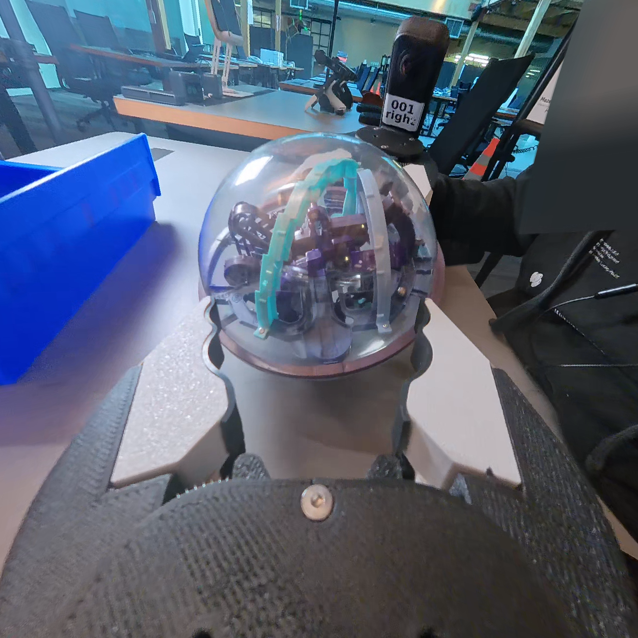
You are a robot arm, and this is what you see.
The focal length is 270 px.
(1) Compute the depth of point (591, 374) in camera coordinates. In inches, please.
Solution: 7.7 in.
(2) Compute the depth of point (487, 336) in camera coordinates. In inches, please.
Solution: 11.2 in.
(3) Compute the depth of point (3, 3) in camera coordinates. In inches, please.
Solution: 18.1 in.
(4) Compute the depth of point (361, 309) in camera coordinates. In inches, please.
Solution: 5.2 in.
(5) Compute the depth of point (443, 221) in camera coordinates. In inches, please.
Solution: 14.7 in.
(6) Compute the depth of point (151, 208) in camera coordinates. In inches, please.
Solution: 13.9 in.
